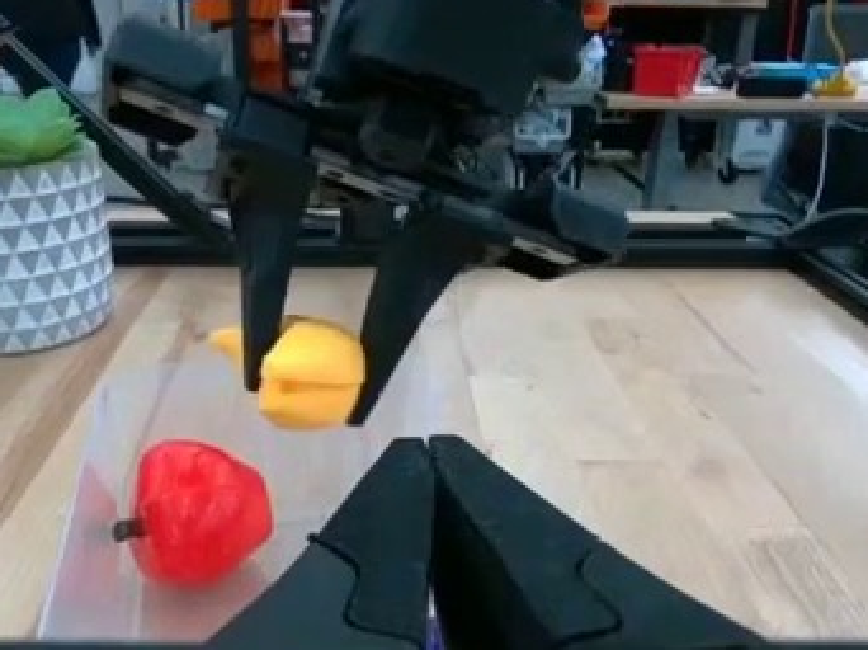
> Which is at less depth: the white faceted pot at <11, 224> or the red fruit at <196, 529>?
red fruit
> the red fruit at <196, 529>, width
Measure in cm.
5.6
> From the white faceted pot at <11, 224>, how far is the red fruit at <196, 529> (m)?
0.296
